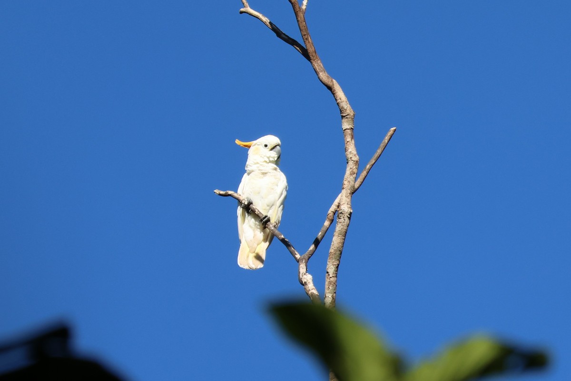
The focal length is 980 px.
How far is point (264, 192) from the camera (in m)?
3.317
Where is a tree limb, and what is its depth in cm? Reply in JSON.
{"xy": [357, 185], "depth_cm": 245.8}
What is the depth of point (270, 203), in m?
3.323
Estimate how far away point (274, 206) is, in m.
3.332
